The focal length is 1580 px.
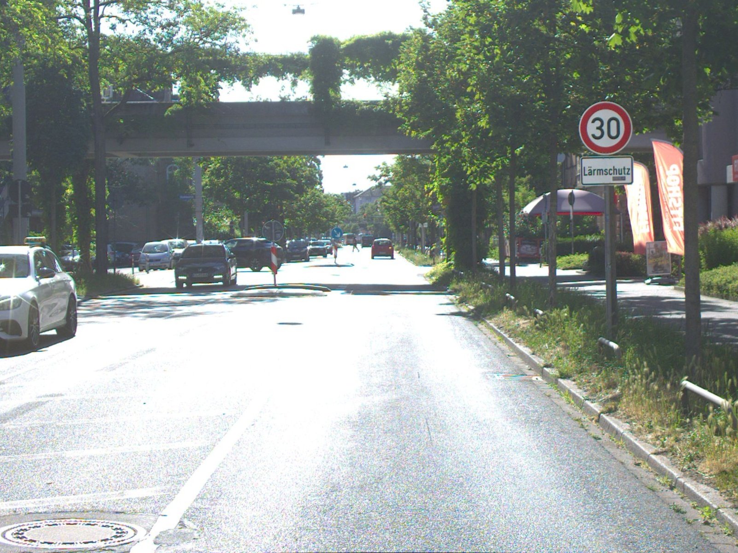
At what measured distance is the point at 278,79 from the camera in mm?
60145

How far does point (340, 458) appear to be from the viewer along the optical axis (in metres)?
11.3

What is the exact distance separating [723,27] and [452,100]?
2280 cm

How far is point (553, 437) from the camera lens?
12.9 meters

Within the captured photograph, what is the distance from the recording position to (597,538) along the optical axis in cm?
854

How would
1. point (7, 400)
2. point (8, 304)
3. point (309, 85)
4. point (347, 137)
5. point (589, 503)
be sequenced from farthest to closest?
point (309, 85) → point (347, 137) → point (8, 304) → point (7, 400) → point (589, 503)

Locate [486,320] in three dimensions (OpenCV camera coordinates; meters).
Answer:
(2.25, 0.84, 30.08)

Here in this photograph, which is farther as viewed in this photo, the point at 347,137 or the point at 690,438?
the point at 347,137

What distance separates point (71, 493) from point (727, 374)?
19.9 ft

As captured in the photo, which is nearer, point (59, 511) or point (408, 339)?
point (59, 511)

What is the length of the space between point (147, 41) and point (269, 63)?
542cm

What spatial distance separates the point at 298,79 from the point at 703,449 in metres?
50.3

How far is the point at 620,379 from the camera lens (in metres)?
15.5

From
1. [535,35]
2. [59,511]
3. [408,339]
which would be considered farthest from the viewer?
[408,339]

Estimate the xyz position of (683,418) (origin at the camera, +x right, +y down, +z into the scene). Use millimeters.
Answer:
(2470, 1105, 12385)

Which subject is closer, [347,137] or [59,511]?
[59,511]

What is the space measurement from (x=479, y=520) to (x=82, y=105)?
125ft

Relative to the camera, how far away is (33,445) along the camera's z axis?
11909 mm

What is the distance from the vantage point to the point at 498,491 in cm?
998

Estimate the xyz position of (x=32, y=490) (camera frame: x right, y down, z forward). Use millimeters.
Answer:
(-2049, 1294, 9638)

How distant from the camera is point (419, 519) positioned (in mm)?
8825

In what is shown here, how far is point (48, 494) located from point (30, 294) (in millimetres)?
13434

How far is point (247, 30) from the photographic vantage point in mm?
50834
